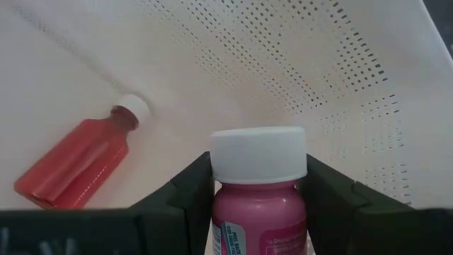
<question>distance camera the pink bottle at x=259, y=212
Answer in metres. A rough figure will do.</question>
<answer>About 0.08 metres</answer>
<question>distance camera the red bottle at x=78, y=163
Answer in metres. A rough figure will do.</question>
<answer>About 0.18 metres</answer>
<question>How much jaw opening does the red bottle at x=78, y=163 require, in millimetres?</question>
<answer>About 47 millimetres</answer>
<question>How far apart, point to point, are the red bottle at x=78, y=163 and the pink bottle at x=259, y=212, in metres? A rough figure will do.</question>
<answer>About 0.16 metres</answer>
